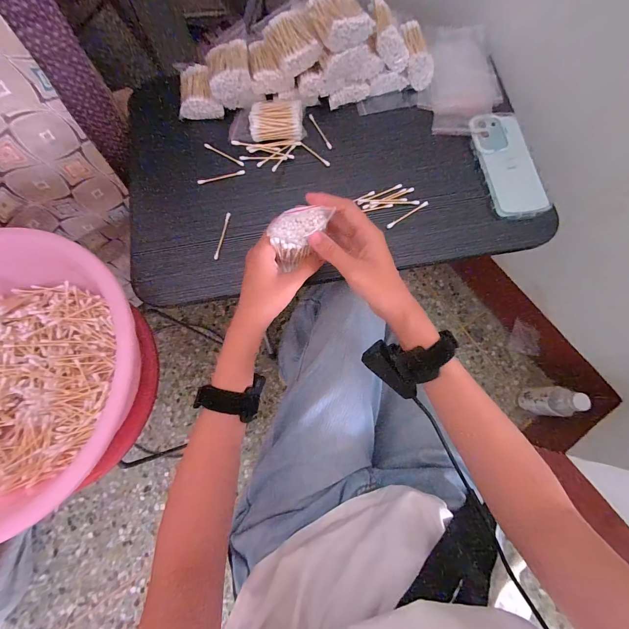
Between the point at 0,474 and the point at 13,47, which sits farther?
the point at 0,474

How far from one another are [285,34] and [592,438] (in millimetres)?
881

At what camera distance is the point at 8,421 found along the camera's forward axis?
1.297 feet

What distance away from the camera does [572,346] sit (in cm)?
68.4

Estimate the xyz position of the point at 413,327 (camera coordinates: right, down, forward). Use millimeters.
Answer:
(96, 13, 295)

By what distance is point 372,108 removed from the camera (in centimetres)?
47.3

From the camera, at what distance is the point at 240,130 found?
450 mm

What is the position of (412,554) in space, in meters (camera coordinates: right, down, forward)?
(0.098, 0.240, 0.304)

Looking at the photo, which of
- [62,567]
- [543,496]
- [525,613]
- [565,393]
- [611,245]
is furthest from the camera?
[62,567]

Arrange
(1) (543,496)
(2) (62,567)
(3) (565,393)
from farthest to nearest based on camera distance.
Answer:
(2) (62,567) → (3) (565,393) → (1) (543,496)

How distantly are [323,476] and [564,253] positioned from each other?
65.3 centimetres

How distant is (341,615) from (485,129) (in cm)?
61.4

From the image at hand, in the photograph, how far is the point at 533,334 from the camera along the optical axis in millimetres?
782

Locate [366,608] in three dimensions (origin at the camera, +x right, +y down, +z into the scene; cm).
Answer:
(4.8, 27.2, 28.1)

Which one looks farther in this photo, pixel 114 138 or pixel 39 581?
pixel 39 581

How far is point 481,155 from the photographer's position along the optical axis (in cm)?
43.4

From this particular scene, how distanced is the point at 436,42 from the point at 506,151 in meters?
0.230

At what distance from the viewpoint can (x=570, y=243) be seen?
0.612 metres

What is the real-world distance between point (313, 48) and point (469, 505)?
2.022 ft

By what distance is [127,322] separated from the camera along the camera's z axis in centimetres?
35.0

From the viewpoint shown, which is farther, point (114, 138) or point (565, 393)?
point (565, 393)

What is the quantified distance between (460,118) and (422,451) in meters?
0.495

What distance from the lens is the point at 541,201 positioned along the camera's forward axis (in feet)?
1.362
